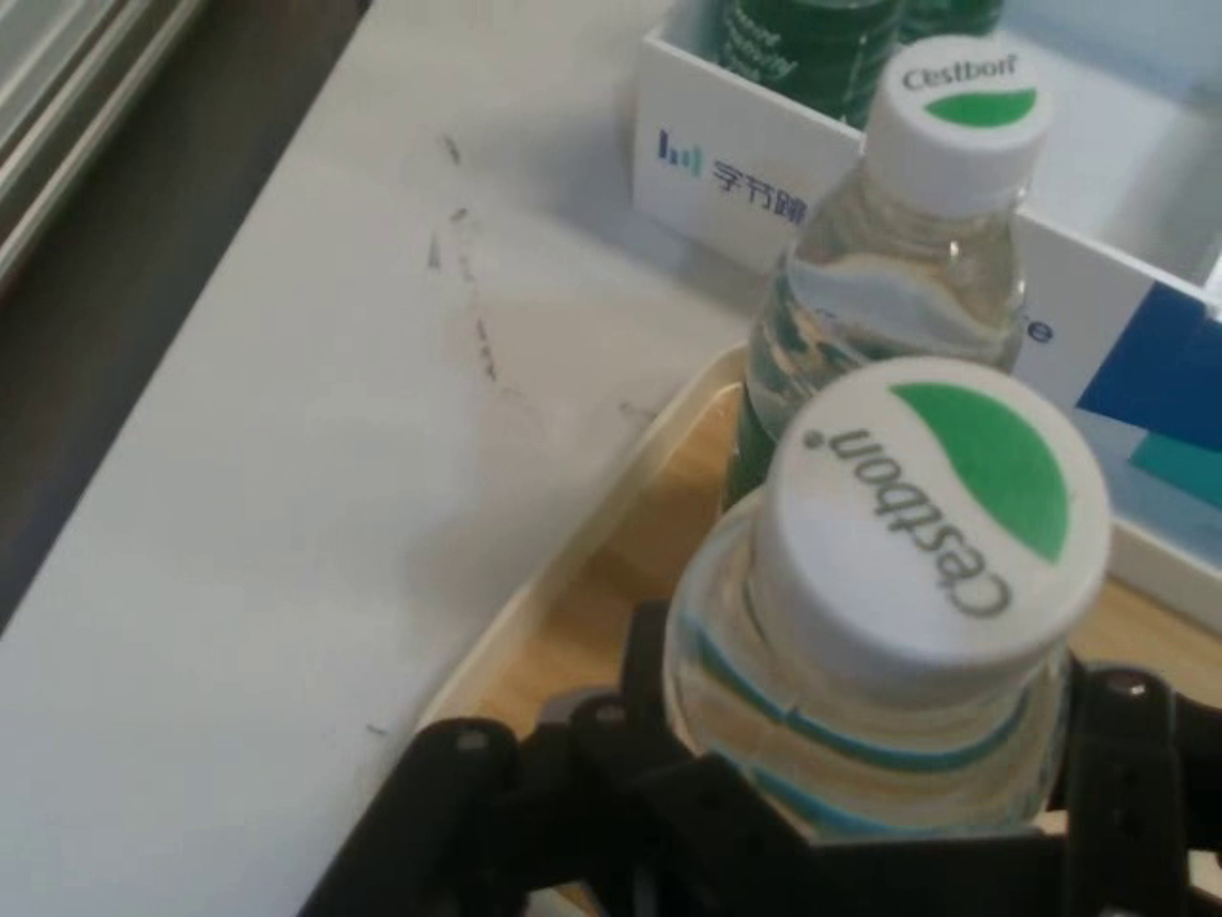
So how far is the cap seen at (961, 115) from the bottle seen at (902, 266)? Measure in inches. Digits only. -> 1.2
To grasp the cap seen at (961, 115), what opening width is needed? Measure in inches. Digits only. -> 1.2
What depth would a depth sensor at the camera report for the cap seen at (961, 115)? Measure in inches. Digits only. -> 8.3
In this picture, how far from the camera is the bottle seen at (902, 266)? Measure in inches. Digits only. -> 9.1
